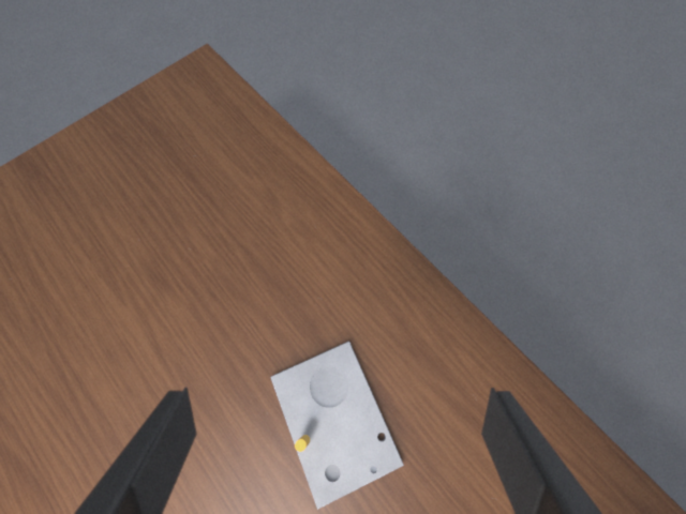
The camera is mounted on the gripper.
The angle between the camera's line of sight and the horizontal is 70 degrees.
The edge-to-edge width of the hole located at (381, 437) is 1.0 cm.
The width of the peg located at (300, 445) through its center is 1.2 cm.
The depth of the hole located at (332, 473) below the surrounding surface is 0.6 cm.
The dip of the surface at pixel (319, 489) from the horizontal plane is 0 degrees.
